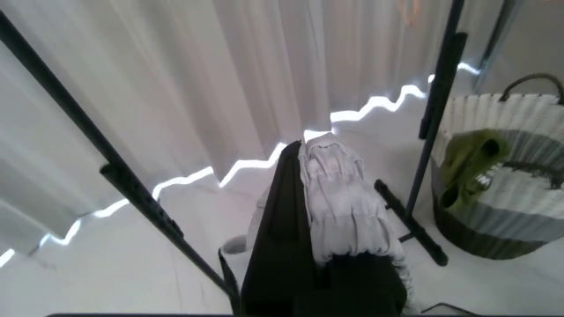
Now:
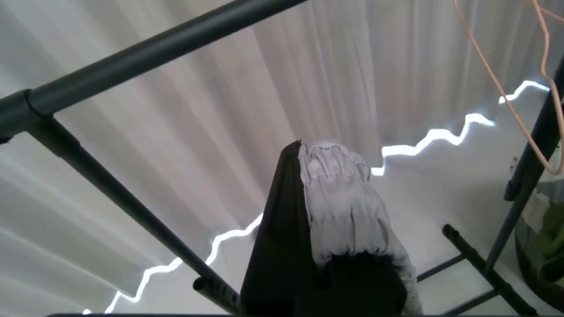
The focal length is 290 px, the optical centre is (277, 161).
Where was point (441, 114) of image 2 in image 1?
[380, 82]
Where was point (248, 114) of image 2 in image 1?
[194, 50]
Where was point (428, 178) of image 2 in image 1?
[367, 140]
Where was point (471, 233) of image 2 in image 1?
[398, 187]
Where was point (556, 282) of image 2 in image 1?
[449, 207]
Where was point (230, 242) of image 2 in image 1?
[171, 189]
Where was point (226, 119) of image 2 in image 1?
[171, 52]
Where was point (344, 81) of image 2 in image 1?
[292, 31]
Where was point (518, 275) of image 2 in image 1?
[430, 218]
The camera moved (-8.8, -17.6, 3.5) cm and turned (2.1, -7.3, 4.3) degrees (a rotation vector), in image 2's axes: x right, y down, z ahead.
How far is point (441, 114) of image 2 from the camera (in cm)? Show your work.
Match in image 1: (380, 82)
Lens distortion: small
Without the rotation = (380, 82) rotated by (-2.1, 7.3, -4.3) degrees = (416, 80)
Disparity in y = 80 - 114 = -34 px
Pixels from centre = 80 - 161 = -81 px
Depth = (focal length * move down - pixels from centre * move ahead) / disparity = (290 * (-17.6) - (-81) * 3.5) / (-34) = (-5104 - (-283.5)) / (-34) = -4820.5 / (-34) = 141.8 cm
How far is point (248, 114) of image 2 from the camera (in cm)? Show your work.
Match in image 1: (194, 50)
Lens distortion: small
Without the rotation = (194, 50) rotated by (-2.1, 7.3, -4.3) degrees = (226, 70)
Disparity in y = 70 - 114 = -44 px
Pixels from centre = 70 - 161 = -91 px
Depth = (focal length * move down - pixels from centre * move ahead) / disparity = (290 * (-17.6) - (-91) * 3.5) / (-44) = (-5104 - (-318.5)) / (-44) = -4785.5 / (-44) = 108.8 cm
